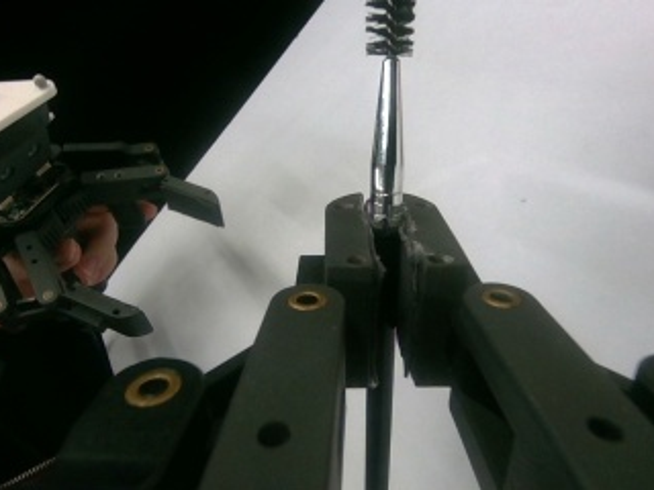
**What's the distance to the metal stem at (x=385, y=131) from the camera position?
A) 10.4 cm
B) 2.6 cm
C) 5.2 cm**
A) 10.4 cm

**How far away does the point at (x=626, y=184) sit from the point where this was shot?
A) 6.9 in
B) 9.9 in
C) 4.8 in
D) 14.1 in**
A) 6.9 in

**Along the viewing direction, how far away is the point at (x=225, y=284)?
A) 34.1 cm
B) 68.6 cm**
A) 34.1 cm

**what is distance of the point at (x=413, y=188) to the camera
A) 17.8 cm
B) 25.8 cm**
B) 25.8 cm

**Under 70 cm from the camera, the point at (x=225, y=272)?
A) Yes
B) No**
A) Yes

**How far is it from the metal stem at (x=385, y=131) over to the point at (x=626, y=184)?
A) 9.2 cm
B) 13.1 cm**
B) 13.1 cm

